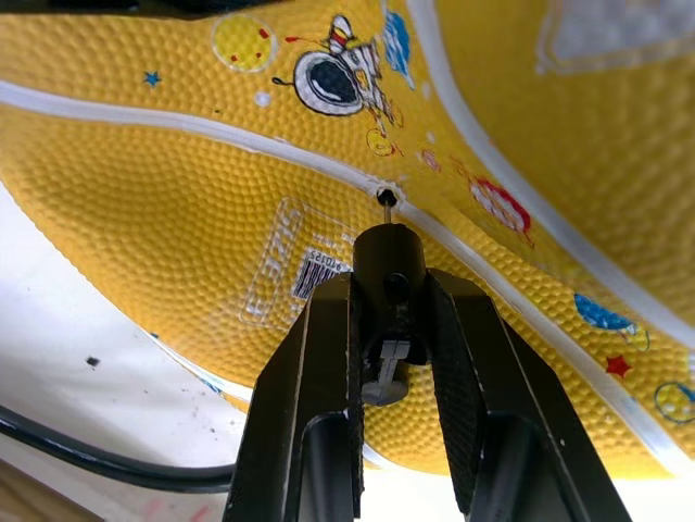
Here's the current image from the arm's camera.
- what is distance of the point at column 184, row 58 to the camera
- 3.7 inches.
- When you look at this photo, can you tell me which of the two, the point at column 427, row 390 or the point at column 542, row 238, is positioned farther away from the camera that took it?
- The point at column 427, row 390.
- From this vantage point, how far off is the point at column 395, row 251?
- 3.7 inches.
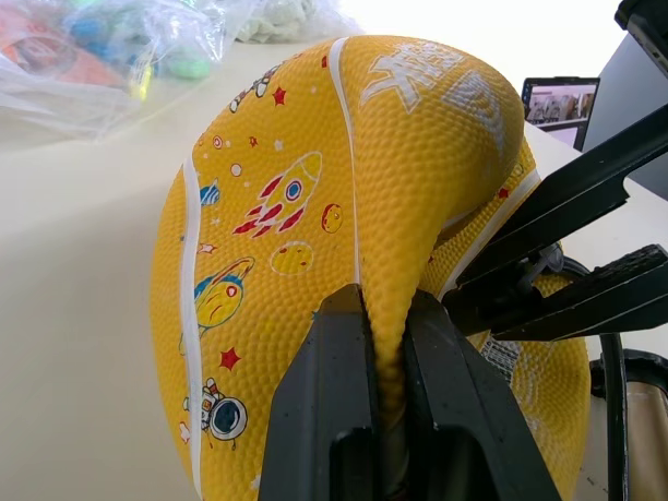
- what is distance of the point at column 148, row 111 to the camera
- 12.6 inches.
- When you look at this photo, can you tell me which of the two, the ball located at column 277, row 212 or the point at column 203, row 370, is positioned farther away from the camera that took it?
- The ball located at column 277, row 212.
- From this vantage point, how far off is the point at column 360, row 81?
- 4.1 inches.
